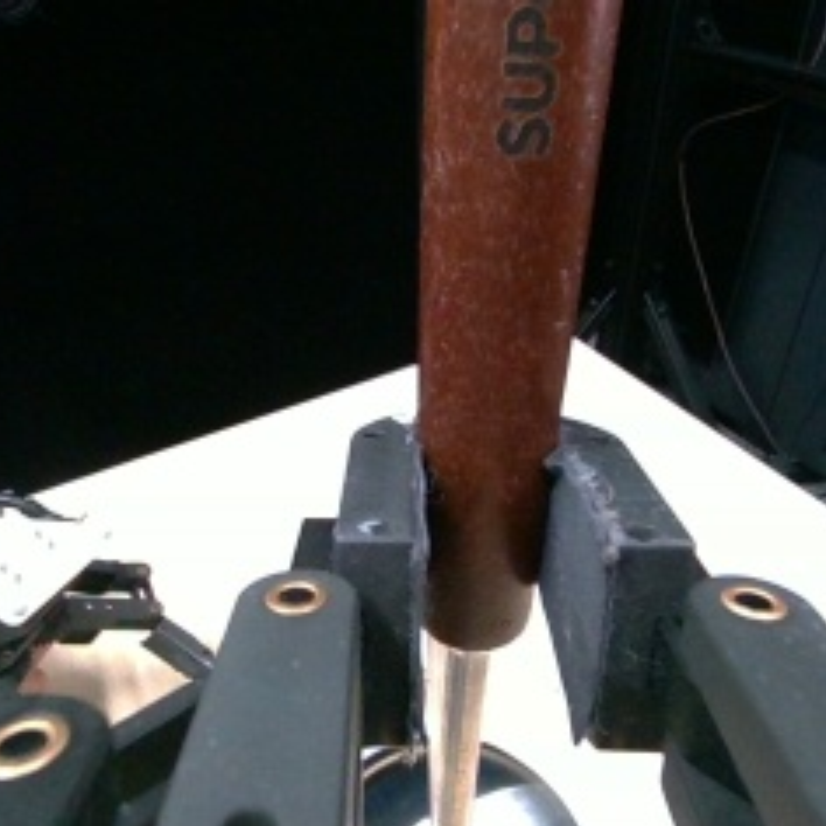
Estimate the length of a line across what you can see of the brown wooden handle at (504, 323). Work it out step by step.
True size ≈ 1.6 cm
Edges: (422, 320), (572, 326)
Apparent size = √((572 - 422)² + (326 - 320)²) = 150 px
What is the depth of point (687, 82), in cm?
118.3
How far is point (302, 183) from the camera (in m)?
1.05
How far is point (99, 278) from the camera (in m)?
0.99
